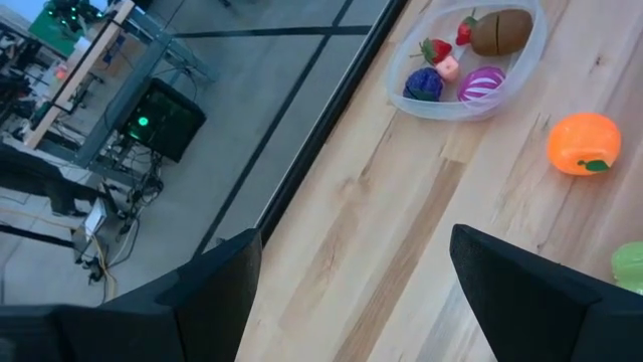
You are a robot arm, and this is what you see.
<question>Suppose someone stood far beyond both objects, looking straight back toward the camera. Which would be farther from them, the red strawberry seen at (436,48) or the light green ridged toy fruit seen at (628,255)? Answer in JSON.</question>
<answer>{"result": "the light green ridged toy fruit"}</answer>
<question>When the orange toy fruit seen at (584,145) is pulled away from the red strawberry seen at (436,48), which side of the orange toy fruit seen at (584,145) goes first, left or right? Answer in JSON.</question>
<answer>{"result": "right"}</answer>
<question>With fake shallow focus locked on the nearest part of the scene, which of the orange toy fruit seen at (584,145) or the red strawberry seen at (436,48) would look softer? Answer in JSON.</question>
<answer>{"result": "the red strawberry"}</answer>
<question>Between the claim that the red strawberry seen at (436,48) is further left than the light green ridged toy fruit seen at (628,255) and the claim that the light green ridged toy fruit seen at (628,255) is further left than the red strawberry seen at (436,48), which is correct, the second claim or the first claim? Answer in JSON.</question>
<answer>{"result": "the first claim"}</answer>
<question>Using the usual image convention with the origin at the top-left corner, which has a smaller row index: the orange toy fruit seen at (584,145) or the light green ridged toy fruit seen at (628,255)? Answer in JSON.</question>
<answer>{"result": "the orange toy fruit"}</answer>
